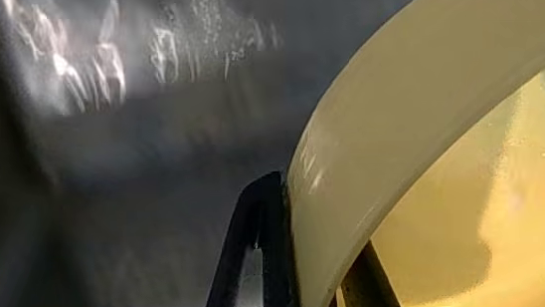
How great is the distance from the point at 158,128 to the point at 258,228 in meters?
0.282

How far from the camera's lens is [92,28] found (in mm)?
369

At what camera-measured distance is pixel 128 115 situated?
38.3cm

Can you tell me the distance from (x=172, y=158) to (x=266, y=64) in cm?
8.1

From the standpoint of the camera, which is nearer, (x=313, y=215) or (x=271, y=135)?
(x=313, y=215)

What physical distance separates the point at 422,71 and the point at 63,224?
0.867ft

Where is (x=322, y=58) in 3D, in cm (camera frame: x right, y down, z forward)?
(3.1, -5.8, 41.3)

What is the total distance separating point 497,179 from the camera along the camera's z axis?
16.1 centimetres

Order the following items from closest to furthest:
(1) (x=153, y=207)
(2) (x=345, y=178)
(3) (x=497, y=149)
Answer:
1. (2) (x=345, y=178)
2. (3) (x=497, y=149)
3. (1) (x=153, y=207)

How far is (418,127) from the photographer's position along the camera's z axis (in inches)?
3.39

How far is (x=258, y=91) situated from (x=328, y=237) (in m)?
0.315

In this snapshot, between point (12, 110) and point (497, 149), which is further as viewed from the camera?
point (12, 110)

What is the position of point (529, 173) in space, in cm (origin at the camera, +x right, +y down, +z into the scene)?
(6.2, 0.5, 16.0)

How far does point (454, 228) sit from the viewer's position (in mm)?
163

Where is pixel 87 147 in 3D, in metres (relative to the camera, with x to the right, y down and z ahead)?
(-0.109, -0.004, 0.378)

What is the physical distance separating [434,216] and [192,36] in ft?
0.841

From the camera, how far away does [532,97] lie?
154 mm

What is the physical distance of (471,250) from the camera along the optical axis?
165 mm

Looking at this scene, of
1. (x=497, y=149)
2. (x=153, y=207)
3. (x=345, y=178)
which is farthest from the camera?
(x=153, y=207)

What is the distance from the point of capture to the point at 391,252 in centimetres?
16.2

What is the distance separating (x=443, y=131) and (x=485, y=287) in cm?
10.0

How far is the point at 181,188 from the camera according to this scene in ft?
1.143

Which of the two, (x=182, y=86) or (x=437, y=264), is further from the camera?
(x=182, y=86)
